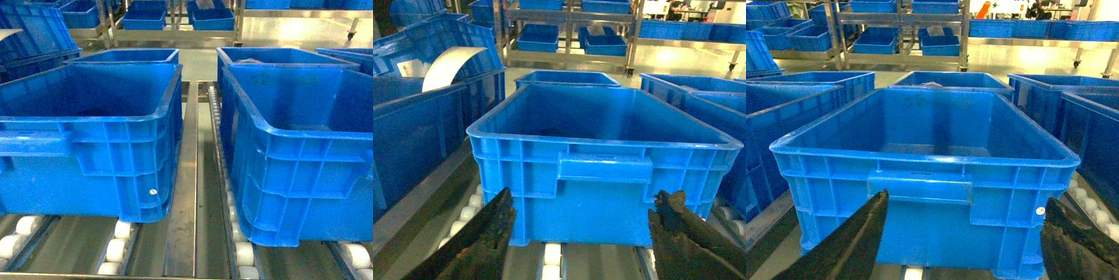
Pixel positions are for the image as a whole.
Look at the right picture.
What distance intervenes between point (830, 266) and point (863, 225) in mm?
17

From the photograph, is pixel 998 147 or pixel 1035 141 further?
pixel 998 147

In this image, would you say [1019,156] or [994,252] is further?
[1019,156]

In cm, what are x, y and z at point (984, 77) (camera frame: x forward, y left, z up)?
(103.1, -21.2, 30.2)

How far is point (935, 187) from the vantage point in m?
0.229

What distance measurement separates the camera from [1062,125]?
0.648 meters

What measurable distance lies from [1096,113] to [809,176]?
535 millimetres

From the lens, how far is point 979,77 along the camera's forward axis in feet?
3.452

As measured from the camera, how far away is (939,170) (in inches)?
9.12

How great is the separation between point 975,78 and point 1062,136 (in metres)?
0.529

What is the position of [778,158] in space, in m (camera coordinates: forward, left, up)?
(0.241, 0.164, -0.013)

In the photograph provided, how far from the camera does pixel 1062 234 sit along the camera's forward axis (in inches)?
3.21

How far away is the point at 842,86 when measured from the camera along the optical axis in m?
0.656

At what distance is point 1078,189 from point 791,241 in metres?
0.544

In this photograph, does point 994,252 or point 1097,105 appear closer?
point 994,252

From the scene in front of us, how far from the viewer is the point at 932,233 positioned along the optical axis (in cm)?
26.9

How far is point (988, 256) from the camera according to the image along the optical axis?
0.283m
